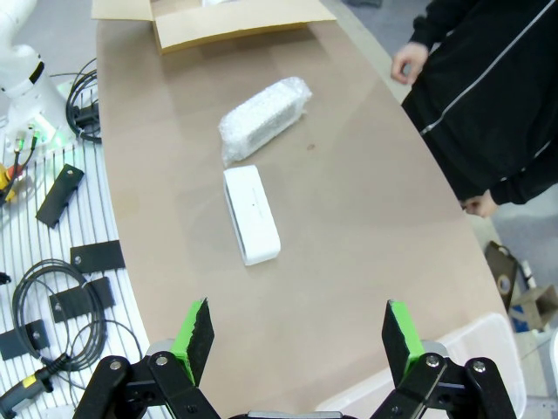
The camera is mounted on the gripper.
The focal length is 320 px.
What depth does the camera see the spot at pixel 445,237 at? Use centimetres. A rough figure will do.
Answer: 52 centimetres
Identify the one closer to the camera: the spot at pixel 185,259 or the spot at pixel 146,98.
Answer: the spot at pixel 185,259
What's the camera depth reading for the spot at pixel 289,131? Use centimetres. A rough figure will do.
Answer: 56 centimetres
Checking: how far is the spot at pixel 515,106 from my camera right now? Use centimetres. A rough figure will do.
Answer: 45 centimetres
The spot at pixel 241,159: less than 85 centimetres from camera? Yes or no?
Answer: yes
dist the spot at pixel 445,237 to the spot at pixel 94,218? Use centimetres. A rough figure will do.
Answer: 71 centimetres
